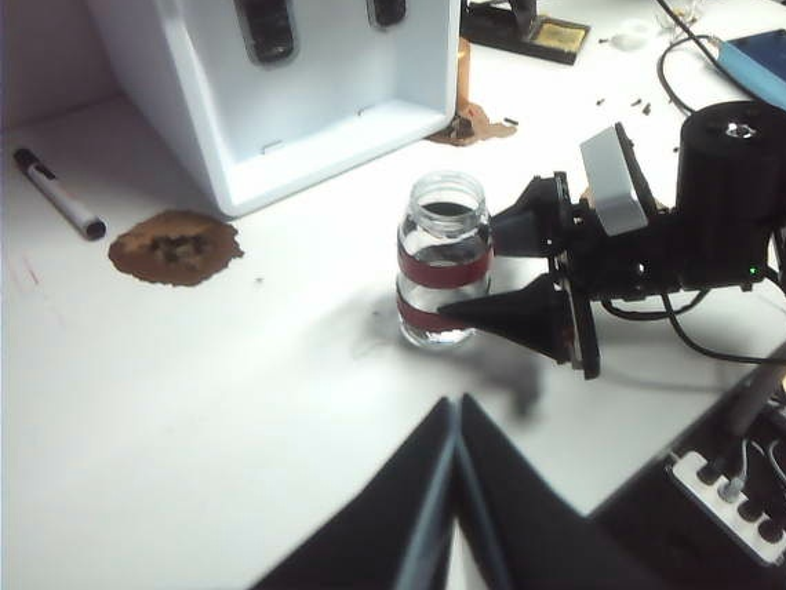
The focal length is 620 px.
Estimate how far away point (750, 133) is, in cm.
32.8
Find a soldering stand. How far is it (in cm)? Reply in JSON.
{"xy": [524, 25], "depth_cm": 76.0}
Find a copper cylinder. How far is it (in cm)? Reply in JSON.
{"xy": [464, 73], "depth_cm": 64.9}
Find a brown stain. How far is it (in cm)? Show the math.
Pixel: (171, 244)
Edge pixels: (109, 248), (240, 248)
Apparent span = 240 - 109 = 131 px
Real span ~ 10.8 cm
Distance from the camera = focal length * real span / apparent span = 620 * 10.8 / 131 = 51.1 cm
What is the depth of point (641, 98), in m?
0.691
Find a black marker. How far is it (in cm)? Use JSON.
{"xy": [55, 189], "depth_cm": 55.1}
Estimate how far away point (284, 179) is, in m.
0.551
